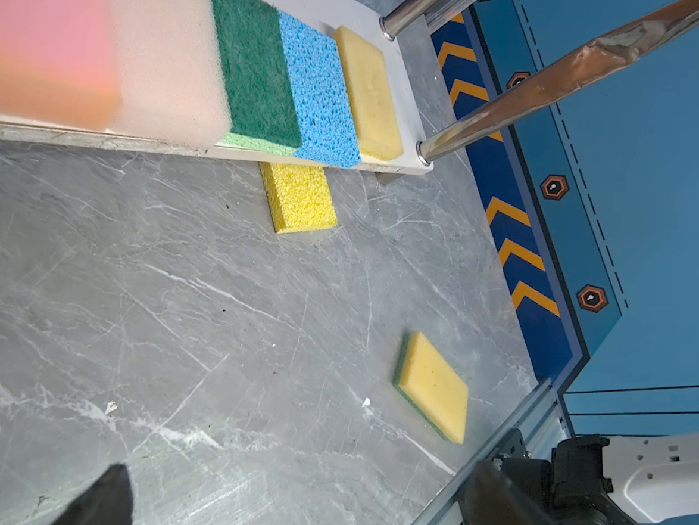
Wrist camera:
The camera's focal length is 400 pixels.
How far ahead of the fingertips is the green-backed sponge located at (247, 21), measured along the gripper's pointing direction?
28 cm

Where do I need to move, side to side and up and down, to be pointing at the orange sponge located at (21, 2)?
left 13 cm / up 10 cm

how much further forward from the gripper tips to the half-hidden yellow sponge located at (299, 193)
32 cm

In order to align with the pale yellow sponge located at (430, 384), should the arm translate left or right?
right

Does the TCP fall short of the orange sponge located at (21, 2) after 30 cm along its heading?
no

What would it take, sideways and vertically, for the arm to point at the green-backed sponge located at (247, 21)?
left 4 cm / up 10 cm

